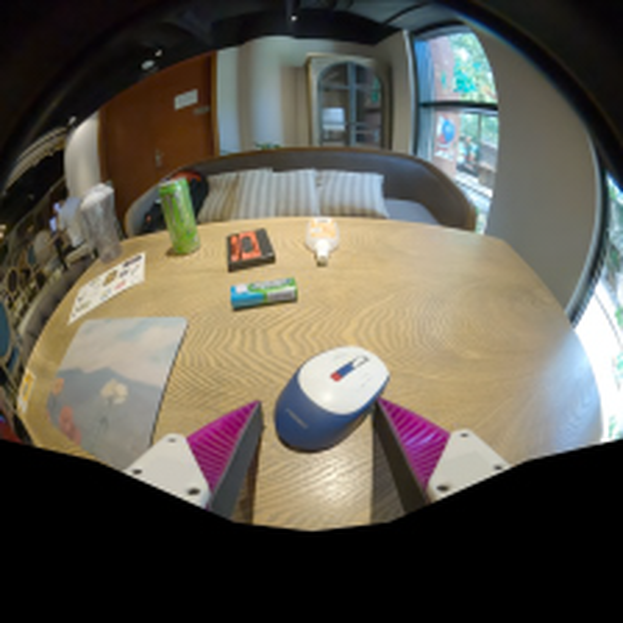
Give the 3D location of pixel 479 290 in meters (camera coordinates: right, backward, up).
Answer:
(0.269, -0.322, 0.033)

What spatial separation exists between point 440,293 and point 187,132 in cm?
327.6

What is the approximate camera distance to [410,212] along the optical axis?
3.562ft

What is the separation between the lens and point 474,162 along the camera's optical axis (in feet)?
3.717

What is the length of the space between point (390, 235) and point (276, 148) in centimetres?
122.7

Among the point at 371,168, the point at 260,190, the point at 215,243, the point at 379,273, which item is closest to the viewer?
the point at 379,273

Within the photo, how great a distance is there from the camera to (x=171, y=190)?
13.20 inches

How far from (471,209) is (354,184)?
0.588 m

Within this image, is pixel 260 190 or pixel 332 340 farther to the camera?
pixel 260 190

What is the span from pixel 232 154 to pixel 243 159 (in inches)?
4.64

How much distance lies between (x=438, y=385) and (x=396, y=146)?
2.519 metres

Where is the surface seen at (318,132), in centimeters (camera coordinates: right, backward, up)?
(6.4, -191.6, 175.8)

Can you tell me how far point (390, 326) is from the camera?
272mm

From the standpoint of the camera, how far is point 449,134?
4.235 feet

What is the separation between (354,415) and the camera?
16.3 centimetres

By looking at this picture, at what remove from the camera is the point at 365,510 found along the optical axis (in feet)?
0.427

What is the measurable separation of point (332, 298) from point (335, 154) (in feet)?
4.152

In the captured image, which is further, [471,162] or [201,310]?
[471,162]

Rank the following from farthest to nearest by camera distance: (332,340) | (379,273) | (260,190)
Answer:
(260,190)
(379,273)
(332,340)

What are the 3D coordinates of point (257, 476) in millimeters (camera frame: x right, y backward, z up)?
(-43, -154, -130)

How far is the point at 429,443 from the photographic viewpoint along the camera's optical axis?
0.300 feet

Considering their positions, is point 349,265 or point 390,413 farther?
point 349,265

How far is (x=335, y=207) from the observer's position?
1.041m
